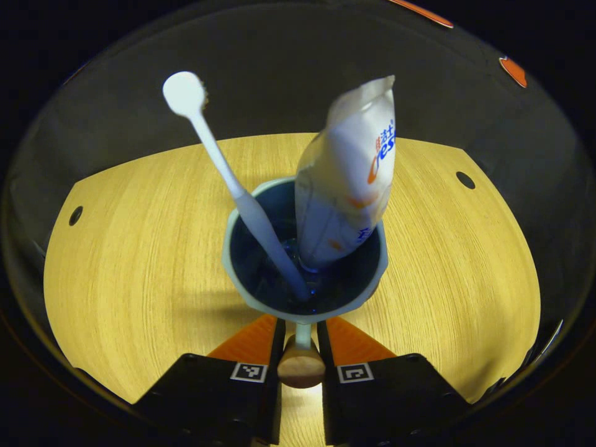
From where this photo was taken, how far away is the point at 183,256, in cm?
approx. 21 cm
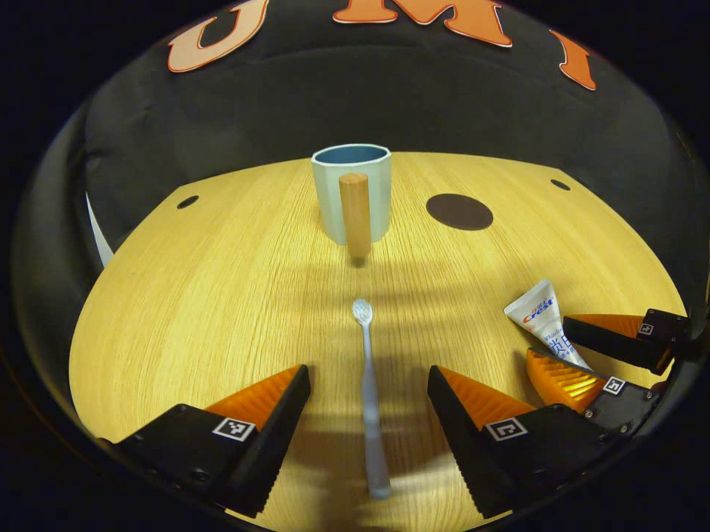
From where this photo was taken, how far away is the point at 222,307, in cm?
approx. 20 cm
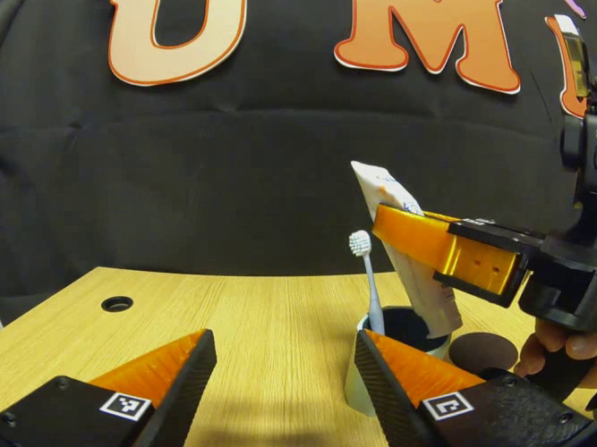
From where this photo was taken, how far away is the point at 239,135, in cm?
approx. 42 cm
